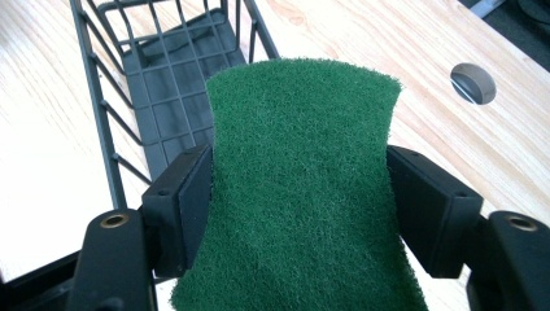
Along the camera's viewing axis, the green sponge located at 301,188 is eight centimetres out.
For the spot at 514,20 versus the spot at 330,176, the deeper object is the spot at 514,20.
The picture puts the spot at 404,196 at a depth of eight centimetres.
